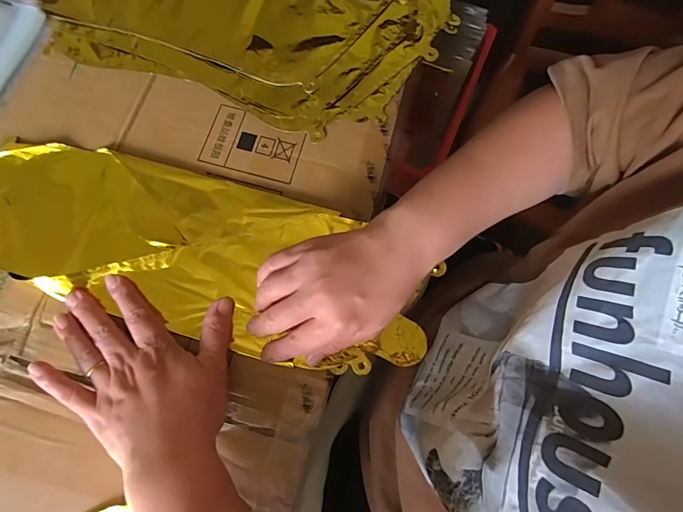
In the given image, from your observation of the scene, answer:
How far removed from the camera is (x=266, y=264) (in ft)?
0.985

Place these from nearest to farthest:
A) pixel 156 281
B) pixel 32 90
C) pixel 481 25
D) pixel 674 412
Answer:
pixel 674 412 → pixel 156 281 → pixel 32 90 → pixel 481 25

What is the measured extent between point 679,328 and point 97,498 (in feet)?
1.219

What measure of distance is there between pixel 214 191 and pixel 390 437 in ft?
0.974

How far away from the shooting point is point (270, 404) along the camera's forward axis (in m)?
0.315

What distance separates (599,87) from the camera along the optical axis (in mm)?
288

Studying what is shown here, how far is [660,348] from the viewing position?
0.204m

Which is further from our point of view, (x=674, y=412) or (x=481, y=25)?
(x=481, y=25)

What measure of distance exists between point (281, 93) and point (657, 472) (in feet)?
1.255

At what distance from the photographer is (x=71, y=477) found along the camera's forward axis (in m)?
0.290

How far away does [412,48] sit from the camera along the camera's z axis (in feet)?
1.355

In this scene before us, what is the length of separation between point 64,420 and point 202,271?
147mm

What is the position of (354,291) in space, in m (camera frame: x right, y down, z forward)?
(0.008, 0.023, 0.273)

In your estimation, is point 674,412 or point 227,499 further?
point 227,499

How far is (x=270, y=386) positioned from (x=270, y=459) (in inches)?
2.03

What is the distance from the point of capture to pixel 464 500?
25.4 cm

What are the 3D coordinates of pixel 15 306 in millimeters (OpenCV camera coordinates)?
(-269, 41, 324)

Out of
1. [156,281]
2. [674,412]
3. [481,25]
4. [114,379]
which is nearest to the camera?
[674,412]

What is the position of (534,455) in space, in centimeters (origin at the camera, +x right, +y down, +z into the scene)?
(9.7, 10.0, 21.0)

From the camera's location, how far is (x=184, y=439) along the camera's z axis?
0.833 ft

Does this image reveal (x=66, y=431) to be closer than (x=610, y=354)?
No

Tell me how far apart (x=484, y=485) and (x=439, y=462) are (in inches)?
2.33

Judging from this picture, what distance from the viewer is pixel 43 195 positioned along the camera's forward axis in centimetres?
34.7
